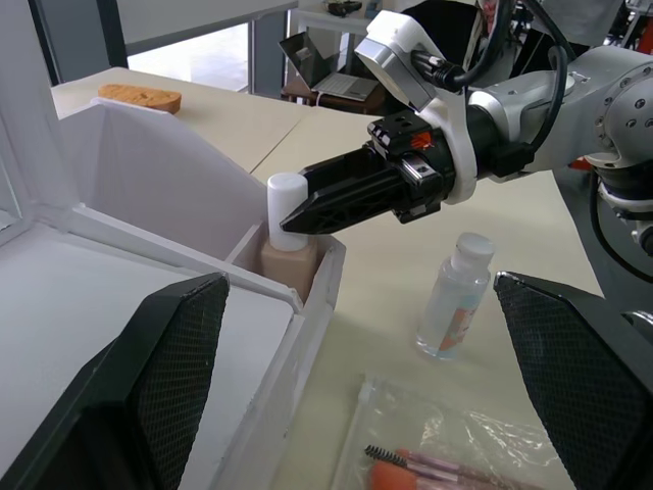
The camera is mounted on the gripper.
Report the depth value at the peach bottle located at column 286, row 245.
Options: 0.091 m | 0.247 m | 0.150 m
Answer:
0.247 m
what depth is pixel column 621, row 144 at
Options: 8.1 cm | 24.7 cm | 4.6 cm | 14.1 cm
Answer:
24.7 cm
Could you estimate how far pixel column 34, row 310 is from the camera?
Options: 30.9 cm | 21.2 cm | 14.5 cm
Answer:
14.5 cm
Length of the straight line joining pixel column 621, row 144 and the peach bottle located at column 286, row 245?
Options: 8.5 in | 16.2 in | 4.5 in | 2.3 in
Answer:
8.5 in
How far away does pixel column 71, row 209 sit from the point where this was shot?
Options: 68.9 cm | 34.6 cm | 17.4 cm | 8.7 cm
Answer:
17.4 cm
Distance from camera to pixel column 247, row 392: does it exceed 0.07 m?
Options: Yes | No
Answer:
Yes
